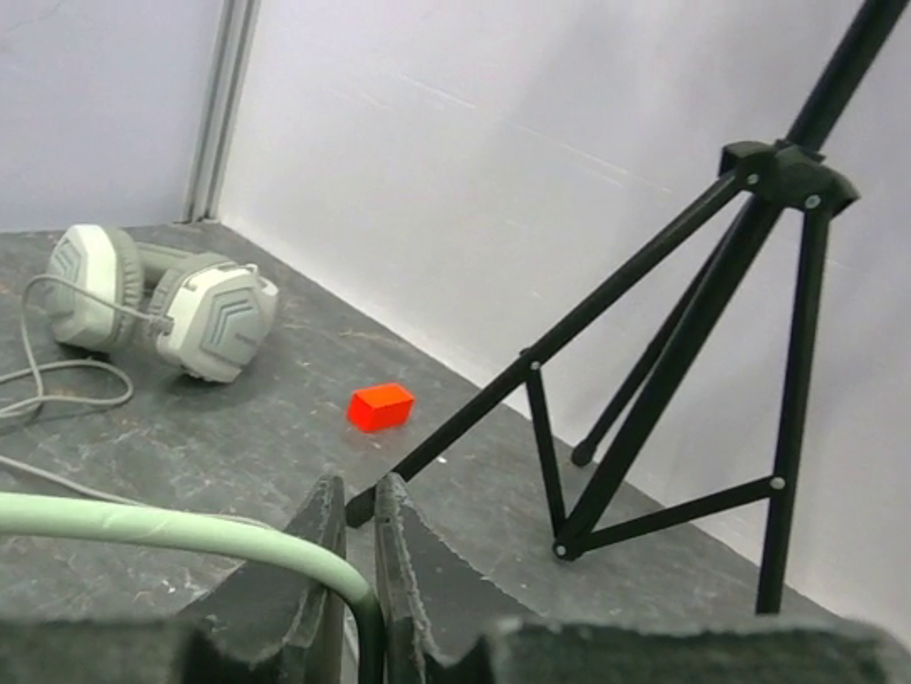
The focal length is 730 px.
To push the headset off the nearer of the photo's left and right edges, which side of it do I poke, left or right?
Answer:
Right.
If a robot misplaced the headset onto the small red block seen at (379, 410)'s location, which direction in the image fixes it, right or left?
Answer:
Left.
